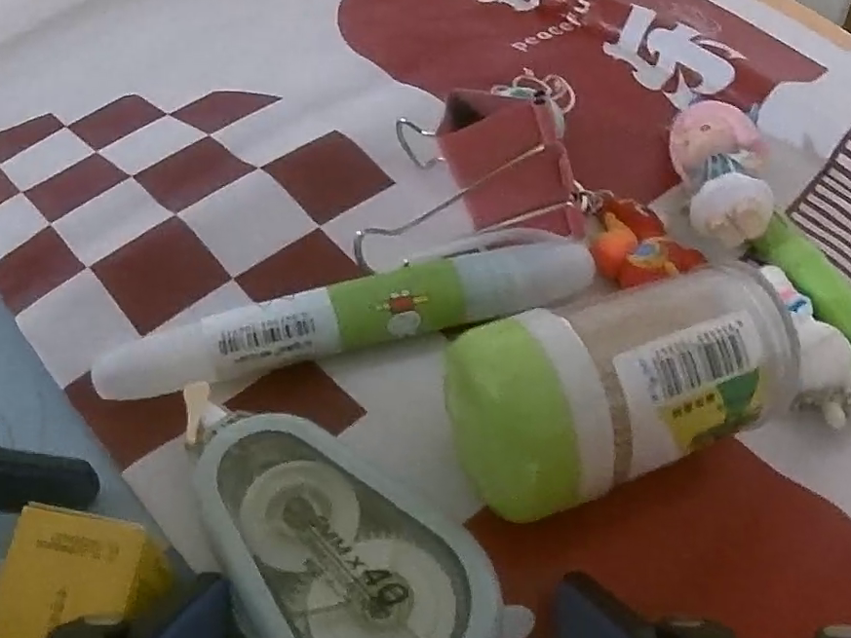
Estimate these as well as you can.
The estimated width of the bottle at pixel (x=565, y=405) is 4 cm.
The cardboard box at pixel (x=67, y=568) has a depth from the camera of 14 cm.
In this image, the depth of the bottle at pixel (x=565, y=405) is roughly 15 cm.
